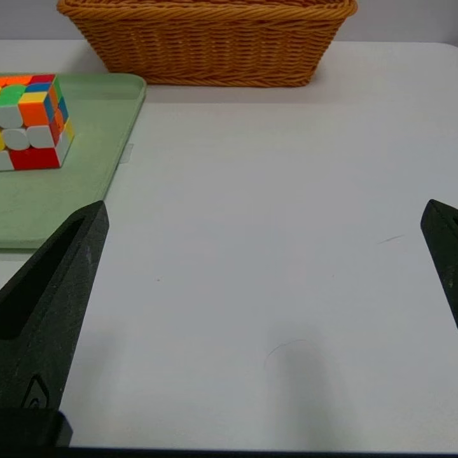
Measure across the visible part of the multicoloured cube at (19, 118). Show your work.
Real size ≈ 7.4 cm
Endpoints: (17, 76), (23, 169)
Size in pixels = sqrt((23 - 17)^2 + (169 - 76)^2) = 93 px
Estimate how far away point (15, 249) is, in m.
0.27
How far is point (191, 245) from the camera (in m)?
0.27
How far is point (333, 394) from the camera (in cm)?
19.5
